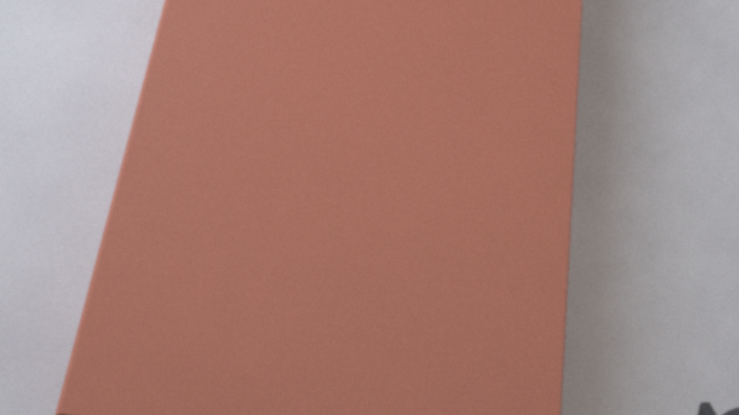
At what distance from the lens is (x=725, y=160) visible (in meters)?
0.251

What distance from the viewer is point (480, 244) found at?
195mm

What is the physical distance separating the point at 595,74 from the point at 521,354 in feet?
0.327

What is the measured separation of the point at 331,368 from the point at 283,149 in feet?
0.160

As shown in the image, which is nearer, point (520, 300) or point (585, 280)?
point (520, 300)

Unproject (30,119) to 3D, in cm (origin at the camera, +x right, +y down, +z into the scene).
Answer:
(-8.1, -2.1, 21.3)

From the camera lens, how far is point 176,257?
0.180 metres

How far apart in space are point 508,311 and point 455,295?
1.2cm

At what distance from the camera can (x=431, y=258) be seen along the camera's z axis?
19.1 cm

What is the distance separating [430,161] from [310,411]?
0.061m

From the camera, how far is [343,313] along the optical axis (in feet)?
0.601

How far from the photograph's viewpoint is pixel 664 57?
0.258 metres

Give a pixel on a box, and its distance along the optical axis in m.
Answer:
(343,197), 0.192 m

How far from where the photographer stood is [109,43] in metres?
0.223

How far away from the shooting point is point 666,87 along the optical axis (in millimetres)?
255

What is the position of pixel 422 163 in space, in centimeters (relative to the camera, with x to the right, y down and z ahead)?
(1.2, -1.0, 19.8)
